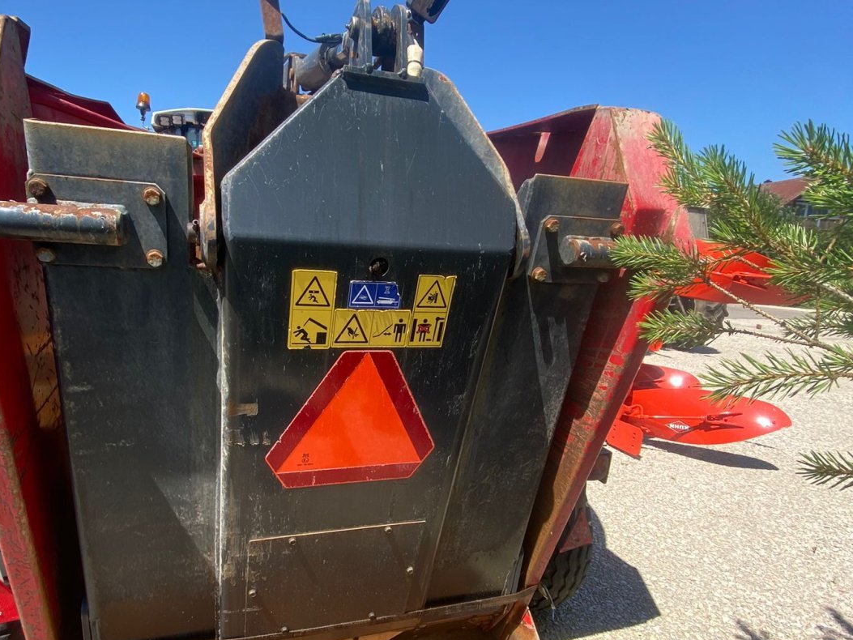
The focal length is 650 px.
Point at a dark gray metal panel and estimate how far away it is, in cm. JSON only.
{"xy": [349, 224], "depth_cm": 132.6}
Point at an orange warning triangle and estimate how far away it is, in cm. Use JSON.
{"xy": [353, 427], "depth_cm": 151.7}
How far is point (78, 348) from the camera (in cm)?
134.2
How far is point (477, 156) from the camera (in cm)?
140.1
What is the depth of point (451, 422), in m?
1.595
